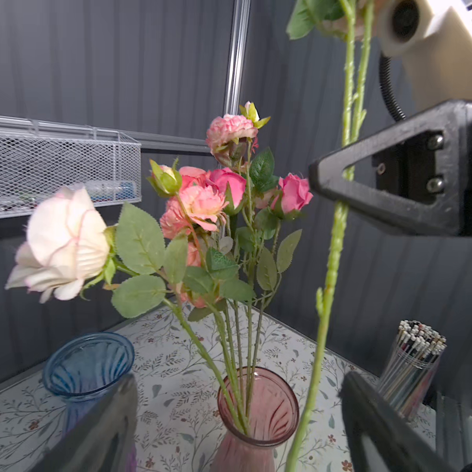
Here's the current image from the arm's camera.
The vase at <245, 453> is placed, relative to the green flower stem at <174, 307>, to the right in this shot.
Vertical direction in the photo, the vase at <245, 453> to the green flower stem at <174, 307>: up.
